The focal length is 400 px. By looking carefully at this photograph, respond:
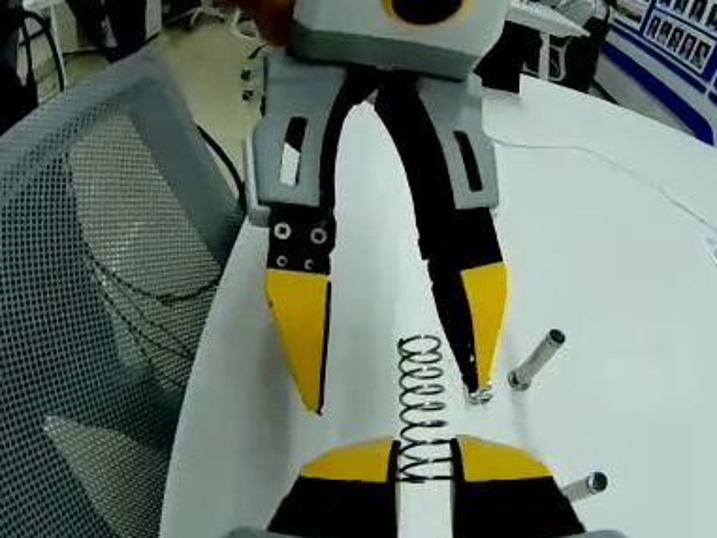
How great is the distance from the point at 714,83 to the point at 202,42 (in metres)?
4.02

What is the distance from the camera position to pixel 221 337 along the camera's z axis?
0.26 m

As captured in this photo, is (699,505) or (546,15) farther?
(546,15)

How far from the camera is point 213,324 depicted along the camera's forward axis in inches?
10.31

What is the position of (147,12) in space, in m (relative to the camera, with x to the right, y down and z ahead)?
(-1.978, -2.165, 2.578)

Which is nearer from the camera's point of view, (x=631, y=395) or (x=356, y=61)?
(x=356, y=61)

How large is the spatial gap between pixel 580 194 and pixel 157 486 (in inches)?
20.60

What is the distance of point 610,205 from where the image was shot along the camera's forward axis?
1.372ft

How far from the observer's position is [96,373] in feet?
0.73

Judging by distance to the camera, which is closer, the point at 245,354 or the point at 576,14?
the point at 245,354

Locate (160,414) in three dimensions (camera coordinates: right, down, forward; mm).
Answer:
(-157, 111, 266)

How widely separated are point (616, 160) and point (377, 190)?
415mm

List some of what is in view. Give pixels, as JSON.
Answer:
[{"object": "grey mesh chair", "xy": [47, 354]}, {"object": "spring", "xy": [418, 418]}]

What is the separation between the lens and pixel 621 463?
207 millimetres

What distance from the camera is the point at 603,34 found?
5.920 feet

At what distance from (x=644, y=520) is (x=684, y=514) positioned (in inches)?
1.69

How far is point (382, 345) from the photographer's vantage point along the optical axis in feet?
0.87

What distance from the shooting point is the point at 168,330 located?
0.936ft
